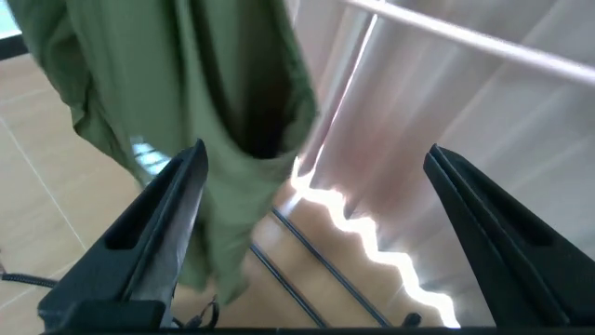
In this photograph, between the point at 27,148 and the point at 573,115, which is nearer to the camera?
the point at 573,115

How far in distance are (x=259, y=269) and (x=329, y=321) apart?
0.280 metres

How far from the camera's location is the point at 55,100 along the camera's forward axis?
4.041 feet

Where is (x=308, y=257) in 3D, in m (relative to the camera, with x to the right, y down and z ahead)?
(0.042, 0.307, 1.060)

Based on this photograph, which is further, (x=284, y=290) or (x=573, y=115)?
(x=284, y=290)

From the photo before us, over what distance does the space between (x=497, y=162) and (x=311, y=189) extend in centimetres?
66.0

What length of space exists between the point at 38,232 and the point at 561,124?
138.8cm

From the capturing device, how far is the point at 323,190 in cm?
116.3

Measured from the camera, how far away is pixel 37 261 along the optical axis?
93.1 cm

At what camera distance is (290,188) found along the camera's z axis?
1.176 m

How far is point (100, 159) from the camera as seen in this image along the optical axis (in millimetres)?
1132

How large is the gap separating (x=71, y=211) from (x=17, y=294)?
0.269 meters

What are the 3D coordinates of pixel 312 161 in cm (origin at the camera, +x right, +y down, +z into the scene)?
(5.8, -2.9, 107.4)

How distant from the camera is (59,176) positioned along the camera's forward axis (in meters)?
1.073

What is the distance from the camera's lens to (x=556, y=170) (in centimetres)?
52.7

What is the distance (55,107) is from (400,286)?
4.943ft

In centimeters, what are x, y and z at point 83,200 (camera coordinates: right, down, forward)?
(-74.5, 10.8, 104.4)

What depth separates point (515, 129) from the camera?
539mm

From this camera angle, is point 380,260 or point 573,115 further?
point 380,260

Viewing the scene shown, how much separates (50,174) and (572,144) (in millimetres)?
1458

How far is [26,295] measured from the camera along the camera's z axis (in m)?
0.882
